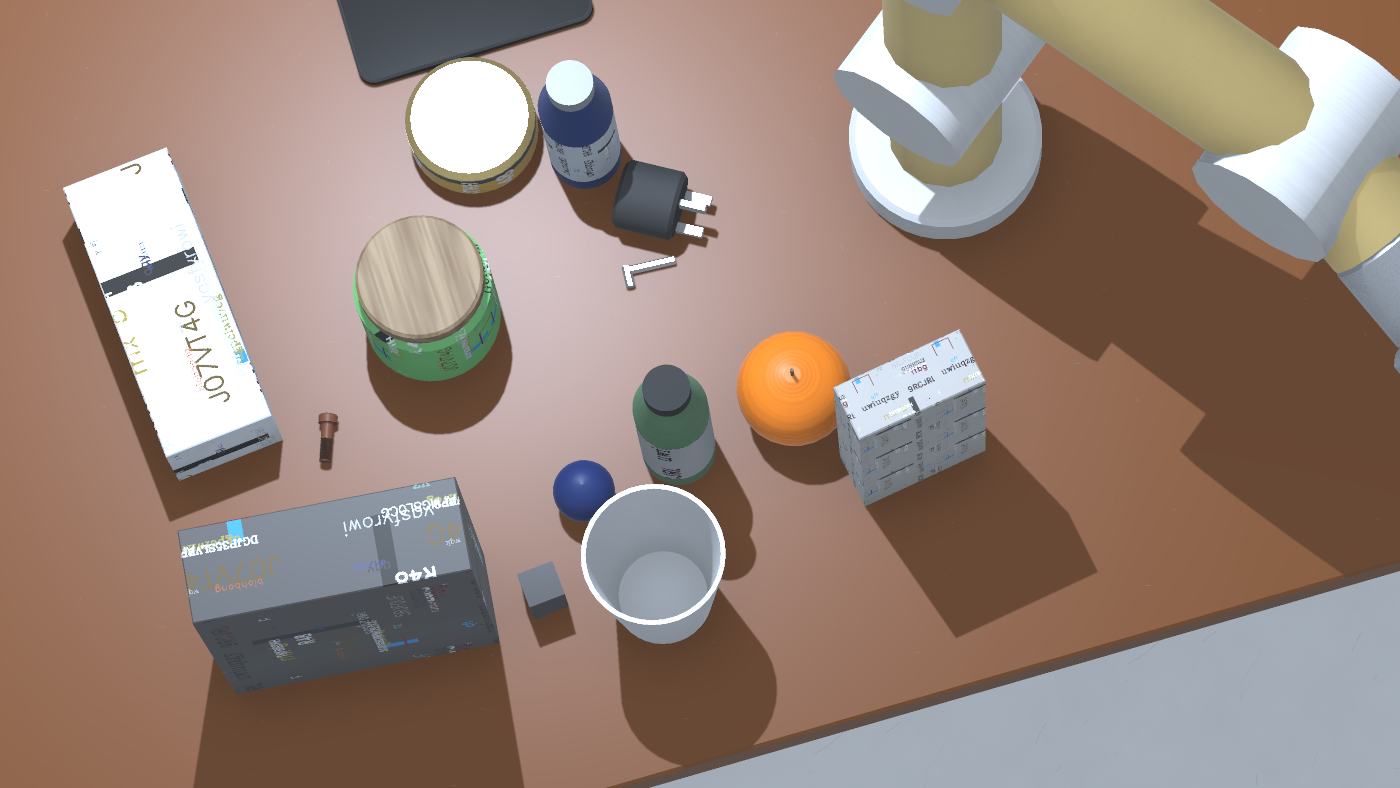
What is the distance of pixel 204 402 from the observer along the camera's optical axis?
346.5cm

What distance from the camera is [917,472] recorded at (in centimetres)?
346.7

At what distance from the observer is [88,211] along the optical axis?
3.50 meters

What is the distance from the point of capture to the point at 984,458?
137.51 inches

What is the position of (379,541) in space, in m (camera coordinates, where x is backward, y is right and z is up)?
(-3.291, -0.194, -0.089)

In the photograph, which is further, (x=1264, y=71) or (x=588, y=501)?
(x=588, y=501)

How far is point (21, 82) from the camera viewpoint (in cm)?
359.4

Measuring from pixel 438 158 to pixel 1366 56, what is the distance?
653 millimetres

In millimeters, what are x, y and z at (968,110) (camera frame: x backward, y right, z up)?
(-3326, 164, 173)

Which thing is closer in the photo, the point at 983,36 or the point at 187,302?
the point at 983,36

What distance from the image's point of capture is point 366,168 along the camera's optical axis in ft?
11.70

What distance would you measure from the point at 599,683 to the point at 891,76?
0.45 m

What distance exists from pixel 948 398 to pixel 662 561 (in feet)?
0.83

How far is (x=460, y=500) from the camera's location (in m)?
3.31

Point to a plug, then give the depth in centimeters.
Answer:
(656, 201), 350.9 centimeters

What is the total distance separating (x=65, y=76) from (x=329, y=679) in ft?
1.47

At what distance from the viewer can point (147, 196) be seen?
11.496 feet

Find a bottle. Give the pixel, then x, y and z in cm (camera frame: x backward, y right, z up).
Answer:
(674, 425), at (-338.4, -1.6, -2.0)
